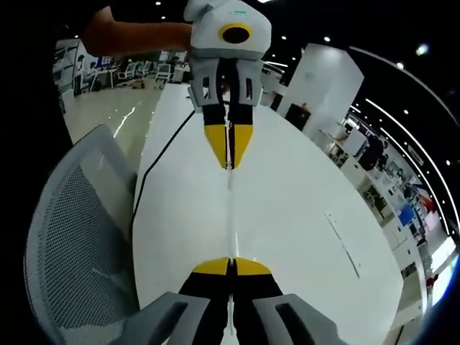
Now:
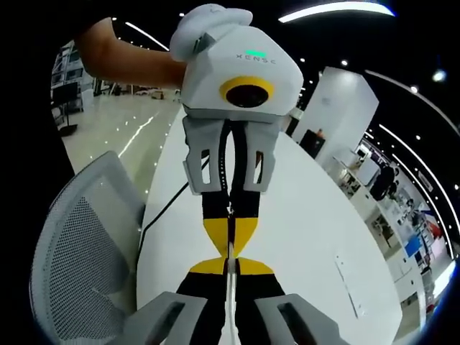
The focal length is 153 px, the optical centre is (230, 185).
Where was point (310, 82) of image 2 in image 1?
[293, 59]
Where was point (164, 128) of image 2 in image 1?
[148, 116]
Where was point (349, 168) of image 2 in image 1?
[336, 139]
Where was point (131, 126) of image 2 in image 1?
[114, 118]
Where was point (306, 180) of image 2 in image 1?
[292, 147]
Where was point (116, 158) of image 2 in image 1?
[108, 131]
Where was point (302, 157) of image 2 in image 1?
[288, 129]
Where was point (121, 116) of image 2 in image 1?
[103, 110]
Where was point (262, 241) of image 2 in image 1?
[253, 199]
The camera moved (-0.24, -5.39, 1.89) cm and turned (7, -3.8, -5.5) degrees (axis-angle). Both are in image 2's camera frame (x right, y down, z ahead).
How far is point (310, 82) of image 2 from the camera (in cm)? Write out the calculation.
Same point in image 1: (293, 59)
Lens distortion: too large to triangulate
Depth ≈ 344.5 cm
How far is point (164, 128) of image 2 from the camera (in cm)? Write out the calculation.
Same point in image 1: (148, 116)
Lens distortion: too large to triangulate
Depth ≈ 276.4 cm
